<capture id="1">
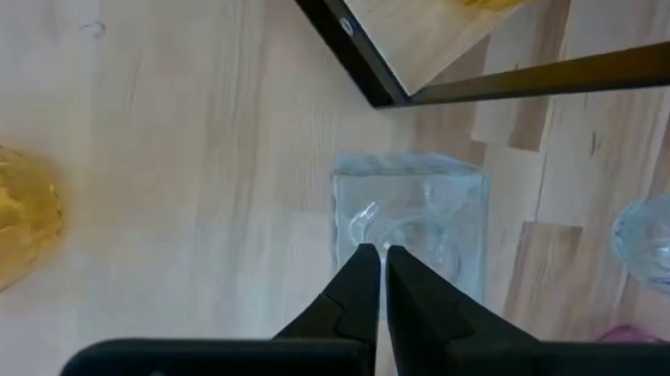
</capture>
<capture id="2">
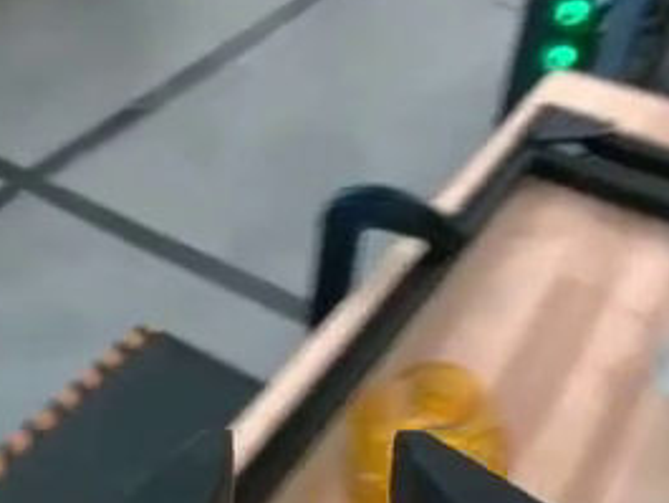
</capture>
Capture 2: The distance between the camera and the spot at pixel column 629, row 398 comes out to 0.495 metres.
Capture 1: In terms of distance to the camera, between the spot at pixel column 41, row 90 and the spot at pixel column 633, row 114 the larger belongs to the spot at pixel column 633, row 114.
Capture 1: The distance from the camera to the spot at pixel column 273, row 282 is 0.193 metres.
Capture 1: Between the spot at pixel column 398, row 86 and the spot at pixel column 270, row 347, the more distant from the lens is the spot at pixel column 398, row 86.
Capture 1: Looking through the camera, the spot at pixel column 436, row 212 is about 0.195 metres away.
